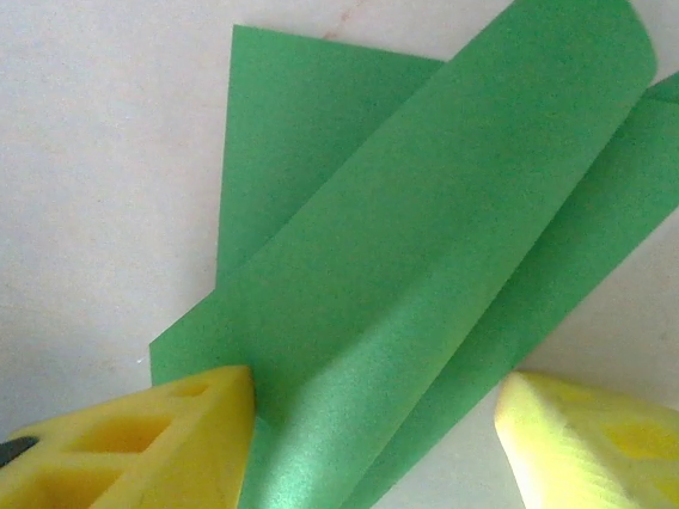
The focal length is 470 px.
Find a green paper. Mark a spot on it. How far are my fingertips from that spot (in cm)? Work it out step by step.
Where the fingertips would meet: at (387, 390), depth ≈ 9.4 cm
Green paper: at (371, 287), depth ≈ 8.2 cm
Ahead = object depth − fingertip depth = 8.2 − 9.4 = -1.2 cm
Right of the fingertips ≈ -0.3 cm
Down from the fingertips ≈ -2.2 cm
Total distance = √(ahead² + right² + down²) = √((-1.2)² + (-0.3)² + (-2.2)²) = 2.5 cm
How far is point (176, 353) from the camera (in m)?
0.102
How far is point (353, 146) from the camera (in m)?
0.085
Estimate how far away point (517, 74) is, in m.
0.071
